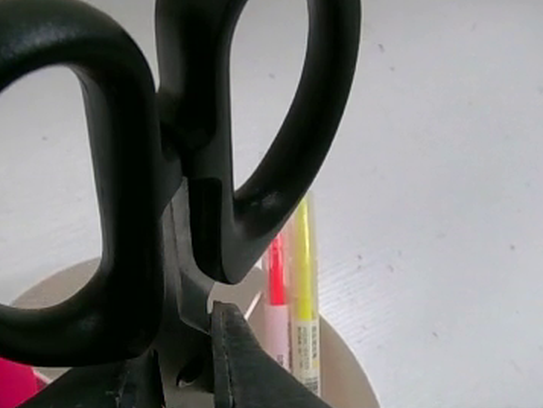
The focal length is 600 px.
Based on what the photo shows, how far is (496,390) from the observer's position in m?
0.32

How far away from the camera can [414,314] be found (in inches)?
13.24

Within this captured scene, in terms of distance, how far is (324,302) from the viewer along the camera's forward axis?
32.7 cm

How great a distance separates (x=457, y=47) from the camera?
0.48 metres

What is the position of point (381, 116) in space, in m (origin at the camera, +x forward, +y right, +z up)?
(0.417, 0.073, 0.058)

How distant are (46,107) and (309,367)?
9.52 inches

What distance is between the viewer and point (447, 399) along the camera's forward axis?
312mm

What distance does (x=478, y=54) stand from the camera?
479 millimetres

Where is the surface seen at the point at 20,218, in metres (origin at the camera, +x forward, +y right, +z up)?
(0.311, -0.136, -0.008)

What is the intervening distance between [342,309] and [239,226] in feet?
0.79

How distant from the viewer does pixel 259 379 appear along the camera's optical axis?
0.09m

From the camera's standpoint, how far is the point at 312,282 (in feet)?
0.69

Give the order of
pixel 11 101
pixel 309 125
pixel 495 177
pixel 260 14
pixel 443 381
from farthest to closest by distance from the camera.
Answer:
pixel 260 14 → pixel 495 177 → pixel 11 101 → pixel 443 381 → pixel 309 125

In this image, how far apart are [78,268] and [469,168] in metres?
0.29

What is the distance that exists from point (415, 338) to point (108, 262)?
0.28 m

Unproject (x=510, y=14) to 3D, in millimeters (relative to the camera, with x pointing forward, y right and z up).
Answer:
(517, 194, 154)

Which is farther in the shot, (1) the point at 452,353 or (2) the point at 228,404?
(1) the point at 452,353

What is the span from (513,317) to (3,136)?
1.026 ft

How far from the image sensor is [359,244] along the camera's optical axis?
35.4 cm

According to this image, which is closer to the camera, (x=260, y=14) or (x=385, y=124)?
(x=385, y=124)

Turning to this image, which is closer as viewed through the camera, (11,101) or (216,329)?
(216,329)

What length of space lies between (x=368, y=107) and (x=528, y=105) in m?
0.13

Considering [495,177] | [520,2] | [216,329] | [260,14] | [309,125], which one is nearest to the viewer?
[309,125]
